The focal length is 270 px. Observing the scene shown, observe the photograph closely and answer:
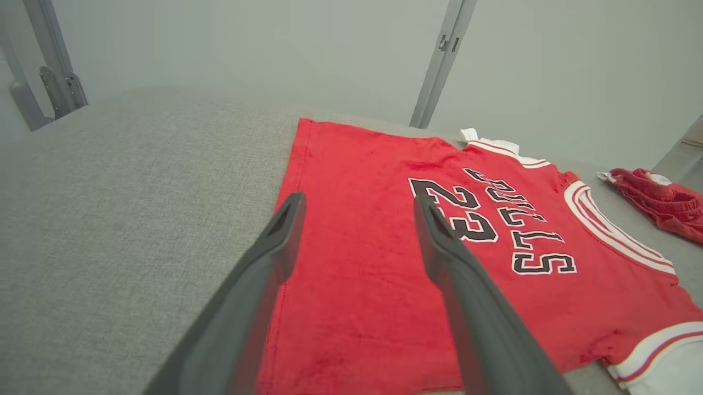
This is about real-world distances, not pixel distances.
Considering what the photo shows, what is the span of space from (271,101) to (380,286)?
0.354 m

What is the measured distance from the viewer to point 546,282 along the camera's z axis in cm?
23.1

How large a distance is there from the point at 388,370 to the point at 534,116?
89.8cm

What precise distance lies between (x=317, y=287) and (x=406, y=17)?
0.669 metres

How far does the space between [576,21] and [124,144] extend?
38.24 inches

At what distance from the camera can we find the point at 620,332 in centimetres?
20.7

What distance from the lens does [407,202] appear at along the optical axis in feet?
0.910

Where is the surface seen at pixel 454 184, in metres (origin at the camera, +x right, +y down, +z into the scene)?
(0.123, -0.005, 0.321)

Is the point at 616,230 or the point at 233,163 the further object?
the point at 616,230

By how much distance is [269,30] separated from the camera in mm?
638

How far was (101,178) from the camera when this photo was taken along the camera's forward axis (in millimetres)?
230

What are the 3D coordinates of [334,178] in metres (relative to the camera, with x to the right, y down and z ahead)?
(-0.018, -0.011, 0.285)

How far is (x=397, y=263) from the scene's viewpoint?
0.714ft

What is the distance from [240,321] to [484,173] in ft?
1.189

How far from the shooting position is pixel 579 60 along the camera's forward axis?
0.709 m

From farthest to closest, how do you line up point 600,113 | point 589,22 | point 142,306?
point 600,113
point 589,22
point 142,306

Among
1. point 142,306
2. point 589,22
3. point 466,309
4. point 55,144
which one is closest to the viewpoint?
point 466,309

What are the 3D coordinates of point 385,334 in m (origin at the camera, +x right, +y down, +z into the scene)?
(0.023, 0.098, 0.178)

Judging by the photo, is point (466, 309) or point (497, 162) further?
point (497, 162)

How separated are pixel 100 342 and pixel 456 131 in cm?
86.7

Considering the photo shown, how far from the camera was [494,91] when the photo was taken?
0.756 meters

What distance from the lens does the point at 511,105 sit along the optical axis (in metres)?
0.782
